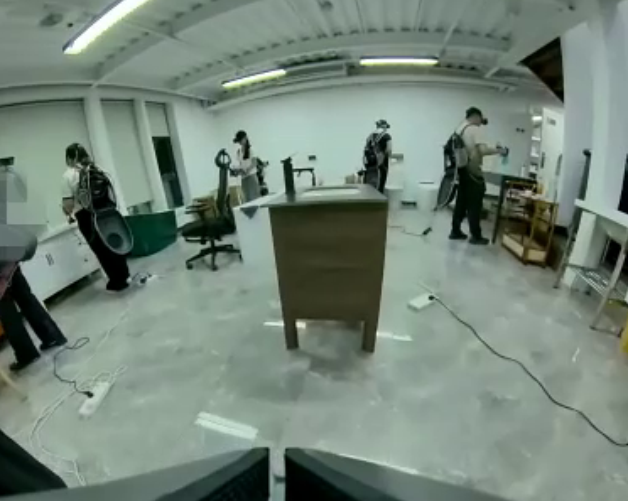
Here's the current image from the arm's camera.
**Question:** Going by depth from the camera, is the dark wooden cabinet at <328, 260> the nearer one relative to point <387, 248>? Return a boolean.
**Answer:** true

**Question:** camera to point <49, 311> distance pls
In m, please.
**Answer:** 1.825 m

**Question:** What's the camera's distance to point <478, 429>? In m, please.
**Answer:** 0.754 m

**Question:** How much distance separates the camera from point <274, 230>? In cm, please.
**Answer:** 105.8 cm

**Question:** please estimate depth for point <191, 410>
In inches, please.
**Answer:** 33.7 in

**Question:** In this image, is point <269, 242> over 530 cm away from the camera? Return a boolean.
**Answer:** false

